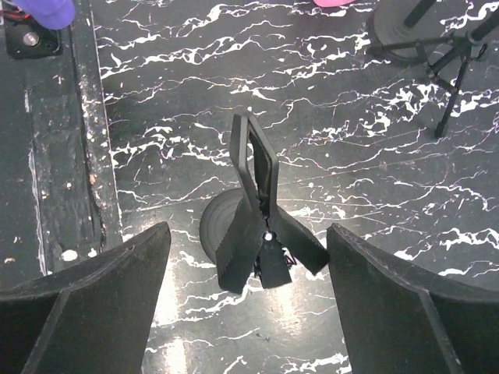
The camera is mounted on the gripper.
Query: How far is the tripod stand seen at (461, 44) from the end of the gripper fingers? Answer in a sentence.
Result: The tripod stand seen at (461, 44) lies roughly 40 centimetres from the fingertips.
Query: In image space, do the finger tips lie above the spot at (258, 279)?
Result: Yes.
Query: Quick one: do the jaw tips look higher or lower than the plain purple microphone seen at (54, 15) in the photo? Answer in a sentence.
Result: The jaw tips are lower in the photo.
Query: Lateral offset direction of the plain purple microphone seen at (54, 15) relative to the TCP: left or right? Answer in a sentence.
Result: The lateral correction needed for the plain purple microphone seen at (54, 15) is to the left.
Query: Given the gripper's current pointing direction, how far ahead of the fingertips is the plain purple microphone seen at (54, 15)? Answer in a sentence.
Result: In the gripper's forward direction, the gap from the tips to the plain purple microphone seen at (54, 15) measures 12 centimetres.
